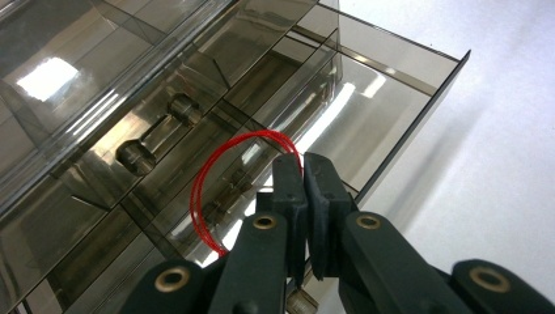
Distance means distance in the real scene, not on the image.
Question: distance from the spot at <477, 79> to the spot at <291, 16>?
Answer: approx 14.0 centimetres

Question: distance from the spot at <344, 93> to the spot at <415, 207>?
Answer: approx 9.3 centimetres

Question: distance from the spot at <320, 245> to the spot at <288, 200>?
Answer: approx 1.5 centimetres

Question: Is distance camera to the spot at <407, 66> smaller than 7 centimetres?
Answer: No

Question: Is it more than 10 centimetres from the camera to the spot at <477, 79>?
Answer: Yes

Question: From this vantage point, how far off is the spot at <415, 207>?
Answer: 15.9 centimetres or so.

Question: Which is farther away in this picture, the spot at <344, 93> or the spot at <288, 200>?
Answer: That would be the spot at <344, 93>.

